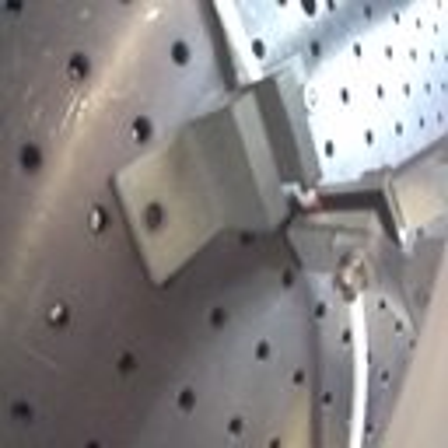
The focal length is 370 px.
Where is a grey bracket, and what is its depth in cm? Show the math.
Pixel: (225, 169)
Endpoints: (128, 221), (311, 133)
Size in pixels = sqrt((311 - 128)**2 + (221 - 133)**2) = 203 px
Real size ~ 5.8 cm
Depth = focal length * real size / size in pixels = 370 * 5.8 / 203 = 10.6 cm
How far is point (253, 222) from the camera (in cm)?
10.7
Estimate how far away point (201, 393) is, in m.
0.124
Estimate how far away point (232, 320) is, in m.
0.131
